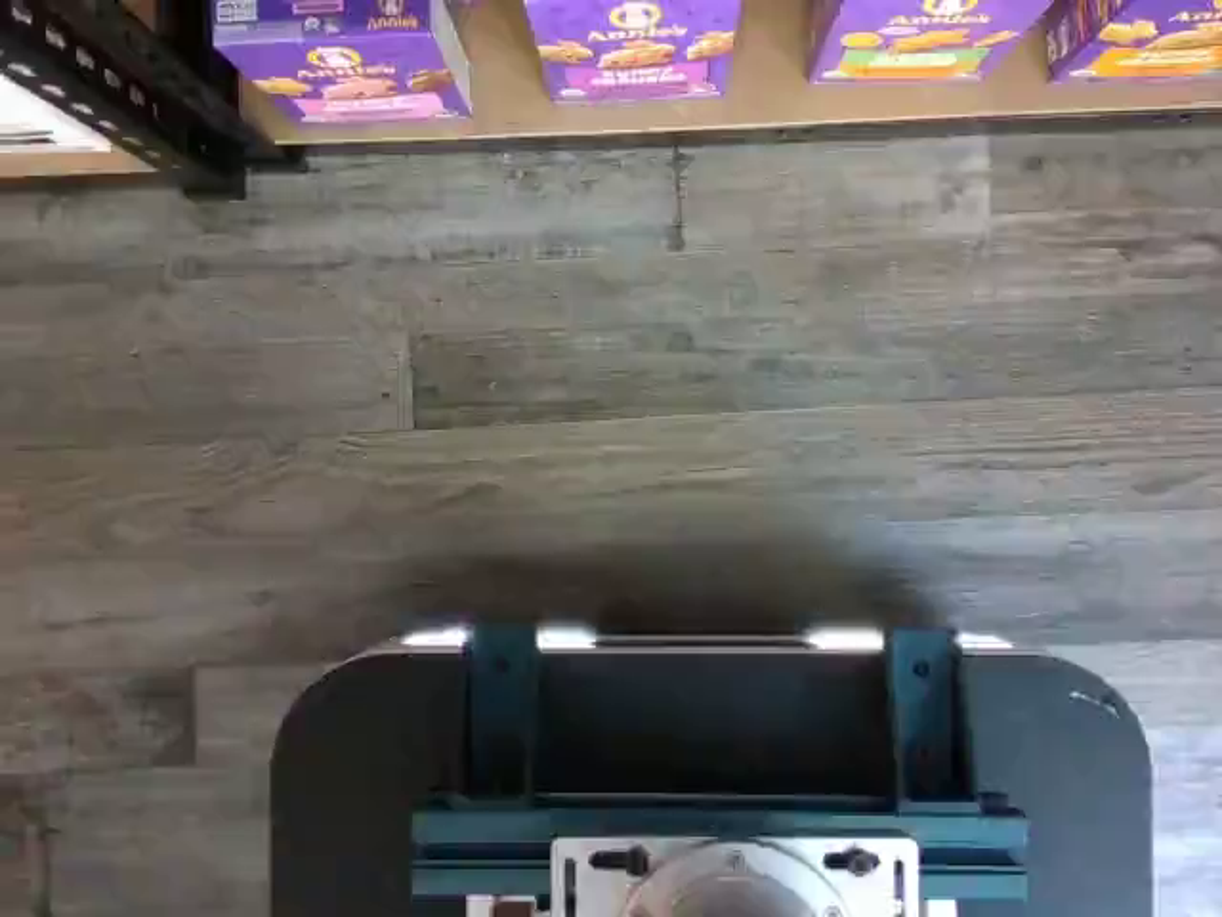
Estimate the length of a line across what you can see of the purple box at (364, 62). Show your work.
Real size: about 17.3 cm
Edge pixels: (233, 62), (466, 62)
Size in pixels = 466 - 233 = 233 px
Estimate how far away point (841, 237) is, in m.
0.989
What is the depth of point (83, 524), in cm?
100.2
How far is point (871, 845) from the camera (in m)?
0.555
